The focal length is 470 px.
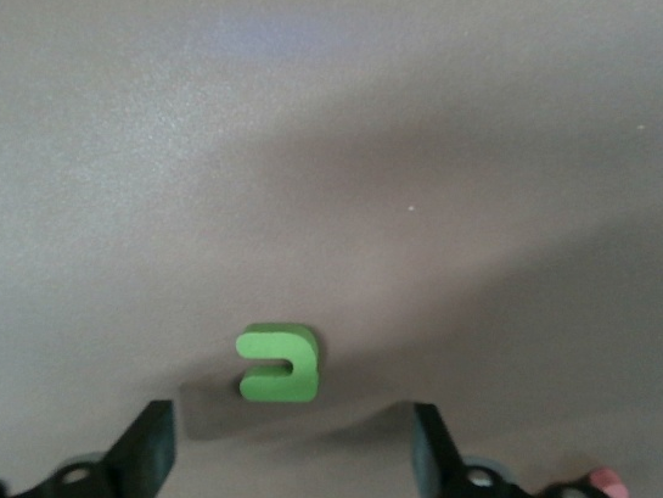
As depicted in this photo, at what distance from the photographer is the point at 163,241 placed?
14.5 cm

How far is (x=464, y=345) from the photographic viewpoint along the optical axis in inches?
5.80

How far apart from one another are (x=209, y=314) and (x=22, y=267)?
0.062 metres

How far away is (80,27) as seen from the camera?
132mm

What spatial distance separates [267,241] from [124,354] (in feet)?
0.204

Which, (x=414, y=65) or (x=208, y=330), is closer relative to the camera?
(x=414, y=65)

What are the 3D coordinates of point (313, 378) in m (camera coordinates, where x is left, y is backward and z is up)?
(0.006, -0.143, -0.039)

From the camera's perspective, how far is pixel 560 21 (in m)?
0.126

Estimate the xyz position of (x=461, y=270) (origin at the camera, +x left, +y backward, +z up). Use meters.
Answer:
(-0.039, -0.142, -0.007)

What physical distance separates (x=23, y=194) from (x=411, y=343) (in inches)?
5.09

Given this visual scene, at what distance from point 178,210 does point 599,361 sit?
0.453 feet

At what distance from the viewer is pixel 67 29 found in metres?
0.133

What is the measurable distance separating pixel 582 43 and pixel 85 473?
0.167 meters

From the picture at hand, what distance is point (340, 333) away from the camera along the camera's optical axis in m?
0.149

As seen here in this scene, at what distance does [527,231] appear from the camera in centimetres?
13.8

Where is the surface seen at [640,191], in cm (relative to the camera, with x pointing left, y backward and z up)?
(-8.8, -13.4, 1.6)

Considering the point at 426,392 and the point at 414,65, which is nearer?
the point at 414,65

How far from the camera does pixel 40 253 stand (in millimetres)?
148

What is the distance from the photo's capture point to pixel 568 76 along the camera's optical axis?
12.8cm

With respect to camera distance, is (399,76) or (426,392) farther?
(426,392)

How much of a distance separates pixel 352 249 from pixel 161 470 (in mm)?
88
